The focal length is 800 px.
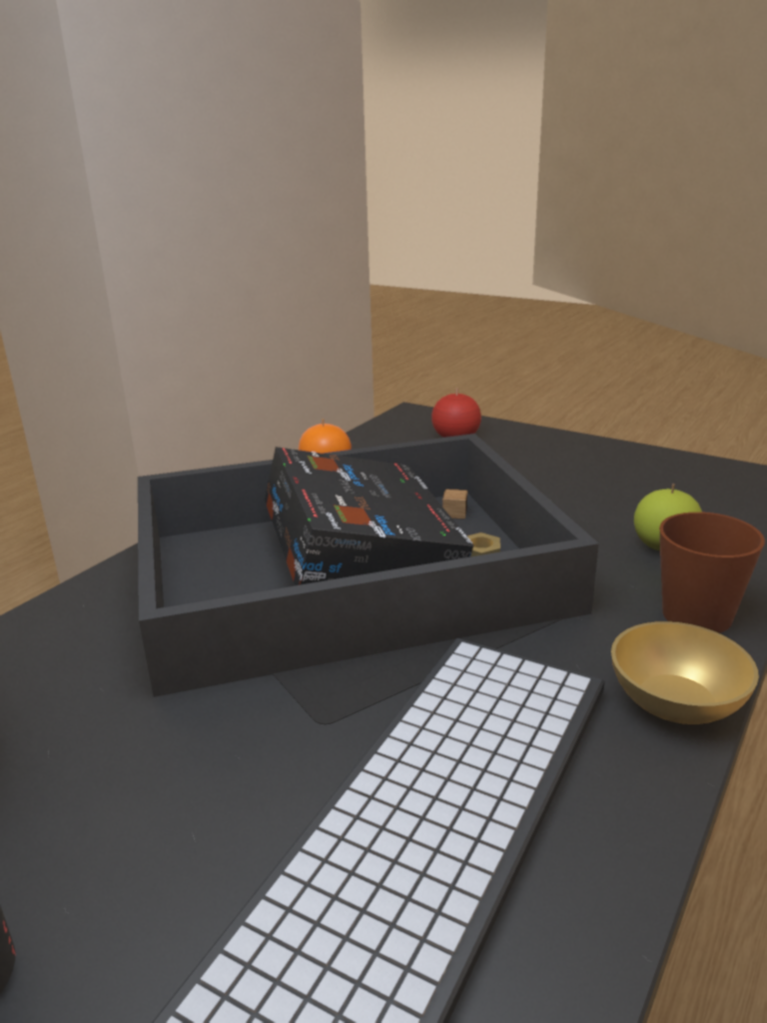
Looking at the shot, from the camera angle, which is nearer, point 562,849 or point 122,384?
point 562,849

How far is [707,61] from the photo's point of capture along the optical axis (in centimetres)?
387.5

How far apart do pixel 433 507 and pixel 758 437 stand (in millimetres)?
2506

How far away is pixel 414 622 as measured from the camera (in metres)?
0.699

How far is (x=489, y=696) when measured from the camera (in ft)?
2.044

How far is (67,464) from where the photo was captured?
1713mm

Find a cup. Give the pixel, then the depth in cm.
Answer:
(704,575), 68.2 cm

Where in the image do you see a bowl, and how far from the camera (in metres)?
(683, 671), 0.659 metres

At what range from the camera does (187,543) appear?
893 mm

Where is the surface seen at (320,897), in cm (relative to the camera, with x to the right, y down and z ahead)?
(-3.7, 22.3, 46.2)

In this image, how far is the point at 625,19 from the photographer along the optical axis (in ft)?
14.304

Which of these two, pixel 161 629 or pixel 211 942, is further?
pixel 161 629

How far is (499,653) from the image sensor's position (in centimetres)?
66.9

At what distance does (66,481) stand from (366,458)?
104.6cm

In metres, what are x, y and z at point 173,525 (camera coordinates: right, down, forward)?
(-0.239, 0.016, 0.907)

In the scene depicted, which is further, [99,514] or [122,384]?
[99,514]

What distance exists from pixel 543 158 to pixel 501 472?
510.0 centimetres

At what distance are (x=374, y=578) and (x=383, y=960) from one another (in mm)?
307

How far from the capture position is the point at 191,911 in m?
0.477
